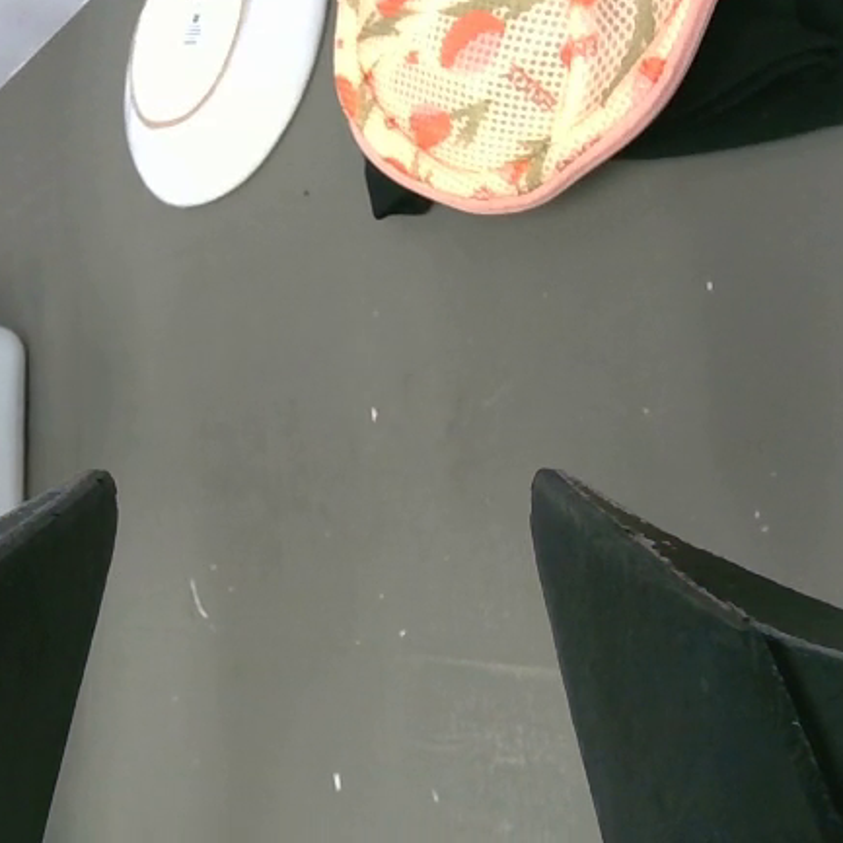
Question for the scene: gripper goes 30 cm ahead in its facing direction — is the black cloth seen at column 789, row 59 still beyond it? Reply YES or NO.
NO
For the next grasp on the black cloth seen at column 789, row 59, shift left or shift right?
right
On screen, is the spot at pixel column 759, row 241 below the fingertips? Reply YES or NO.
NO
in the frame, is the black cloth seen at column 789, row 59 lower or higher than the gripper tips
higher
